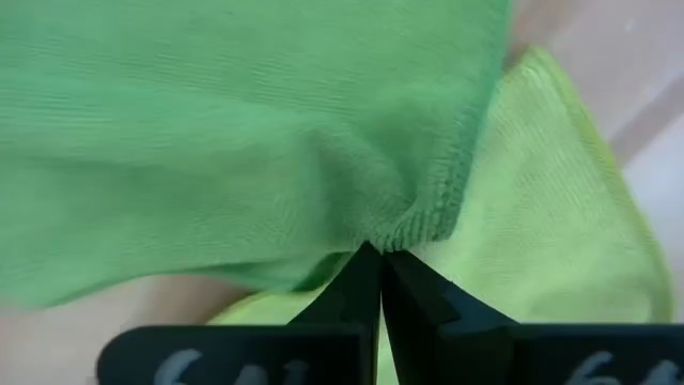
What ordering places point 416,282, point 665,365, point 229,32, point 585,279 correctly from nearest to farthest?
point 665,365 → point 416,282 → point 229,32 → point 585,279

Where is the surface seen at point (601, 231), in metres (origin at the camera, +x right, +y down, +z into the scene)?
(0.099, 0.014, 0.132)

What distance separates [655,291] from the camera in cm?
14.0

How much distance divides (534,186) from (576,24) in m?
0.056

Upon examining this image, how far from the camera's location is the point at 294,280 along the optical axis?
129 mm

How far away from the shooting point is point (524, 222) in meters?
0.130

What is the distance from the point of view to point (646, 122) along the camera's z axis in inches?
4.89

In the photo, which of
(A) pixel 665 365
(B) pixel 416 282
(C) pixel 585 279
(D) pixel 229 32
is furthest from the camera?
(C) pixel 585 279

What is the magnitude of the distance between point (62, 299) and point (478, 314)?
151 millimetres

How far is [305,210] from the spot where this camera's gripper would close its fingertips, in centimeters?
3.1

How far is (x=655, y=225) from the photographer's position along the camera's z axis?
136 millimetres

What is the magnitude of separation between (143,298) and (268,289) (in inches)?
2.06

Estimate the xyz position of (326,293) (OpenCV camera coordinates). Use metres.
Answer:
(-0.004, 0.020, 0.070)

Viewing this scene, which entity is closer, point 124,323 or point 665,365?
point 665,365

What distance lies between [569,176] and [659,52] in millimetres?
50

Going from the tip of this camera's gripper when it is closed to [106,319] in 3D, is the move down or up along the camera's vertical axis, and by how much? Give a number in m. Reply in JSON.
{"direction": "down", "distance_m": 0.031}

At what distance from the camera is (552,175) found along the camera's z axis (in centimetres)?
12.6

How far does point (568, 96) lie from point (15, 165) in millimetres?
187

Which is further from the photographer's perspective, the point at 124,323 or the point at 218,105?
the point at 124,323

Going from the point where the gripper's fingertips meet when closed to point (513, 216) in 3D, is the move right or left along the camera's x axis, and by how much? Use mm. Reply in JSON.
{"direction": "right", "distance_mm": 53}

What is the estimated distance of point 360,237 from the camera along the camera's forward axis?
0.398 ft

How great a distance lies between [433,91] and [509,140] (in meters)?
0.034

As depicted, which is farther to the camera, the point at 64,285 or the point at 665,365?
the point at 64,285

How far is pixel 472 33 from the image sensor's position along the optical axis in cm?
11.3

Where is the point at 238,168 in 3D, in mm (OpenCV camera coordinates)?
(-36, -9, 116)

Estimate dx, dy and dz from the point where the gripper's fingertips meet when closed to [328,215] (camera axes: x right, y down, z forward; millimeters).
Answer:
(-16, -12, 14)

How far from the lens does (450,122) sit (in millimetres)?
113
